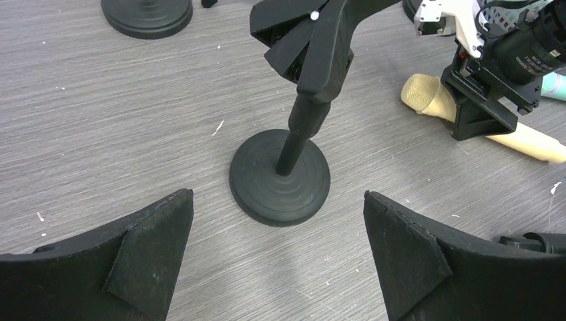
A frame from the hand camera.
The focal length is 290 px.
Approach-axis distance from fingertips to the black stand seen at x=279, y=172, please. Give it in centimetres. -> approximately 9.9 cm
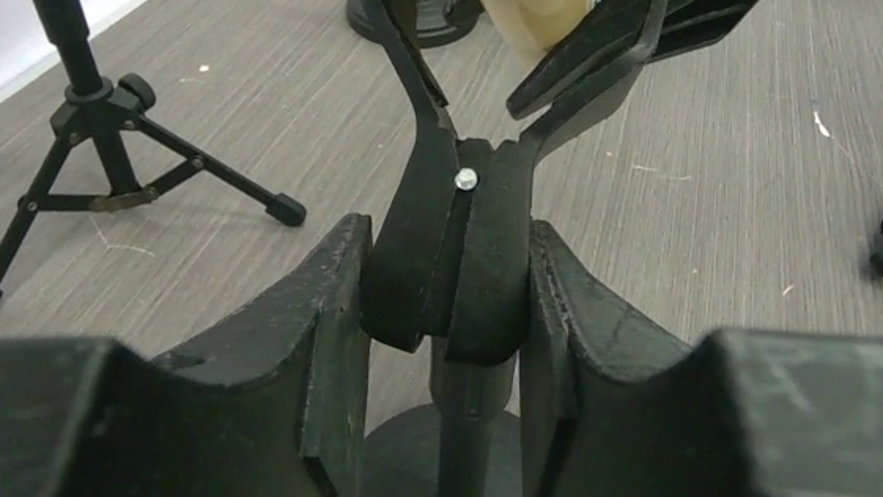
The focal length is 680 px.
Approach-axis distance from fingertips to the tripod stand seen at x=101, y=112, please. Give it in centimetres. -> approximately 15.1 cm
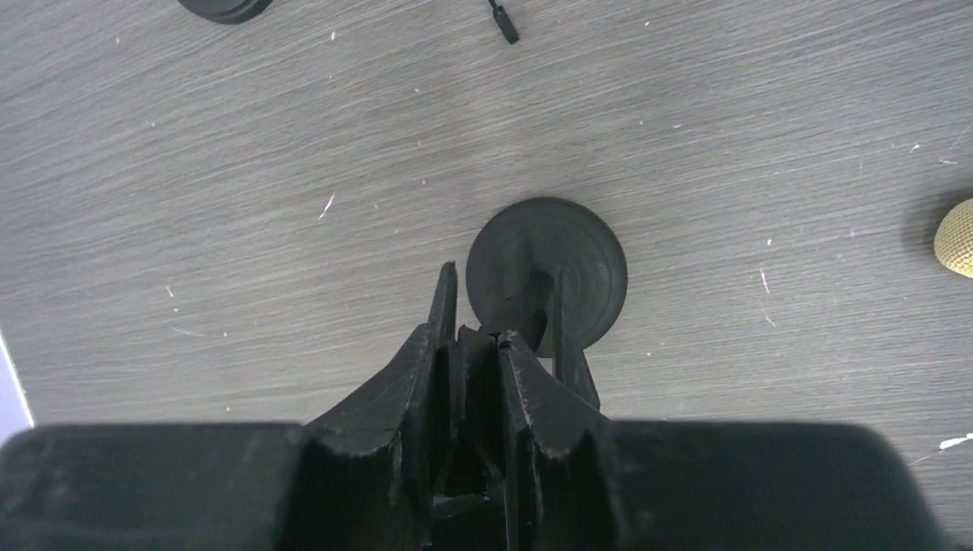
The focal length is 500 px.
Approach-axis distance from fingertips to the gold microphone seen at x=954, y=234, please. Give it in centimetres. -> approximately 10.2 cm
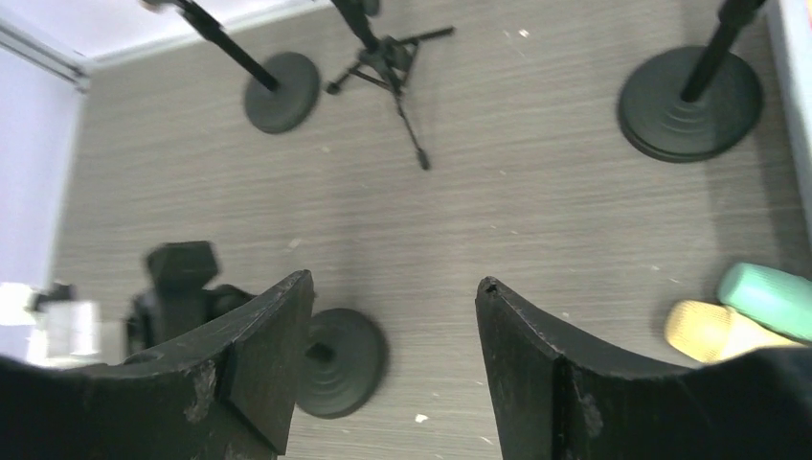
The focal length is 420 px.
Approach-axis distance from fingertips to the black stand seen at x=691, y=98, please. Give it in centimetres. -> approximately 23.8 cm
